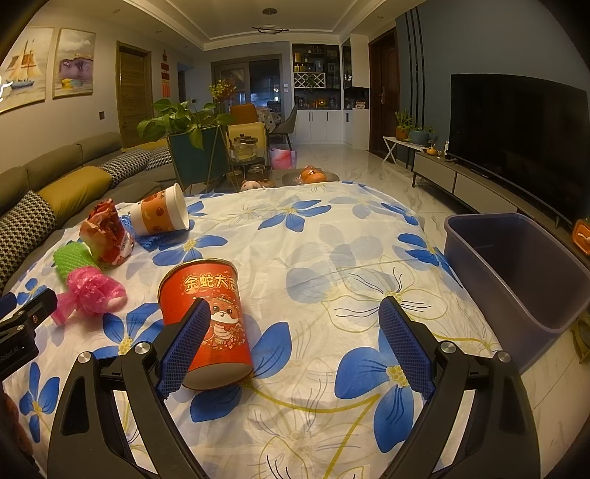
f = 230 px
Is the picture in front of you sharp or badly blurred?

Fairly sharp

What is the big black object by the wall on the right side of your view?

It is a large flat-screen television that appears to be off.

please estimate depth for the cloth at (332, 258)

8.5 inches.

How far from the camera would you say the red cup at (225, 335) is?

5.0 inches.

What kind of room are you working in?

A home living room

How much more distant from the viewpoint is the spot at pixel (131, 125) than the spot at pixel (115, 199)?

38.4 inches.

